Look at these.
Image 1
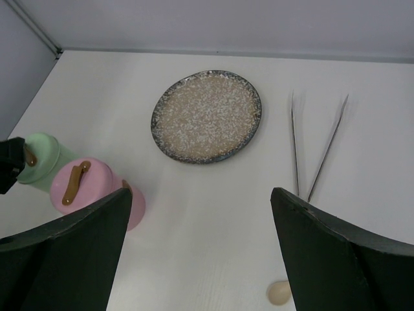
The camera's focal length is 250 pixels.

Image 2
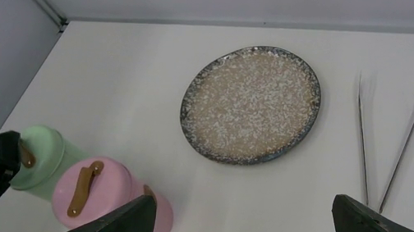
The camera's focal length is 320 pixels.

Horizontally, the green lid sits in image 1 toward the left.
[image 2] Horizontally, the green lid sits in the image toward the left.
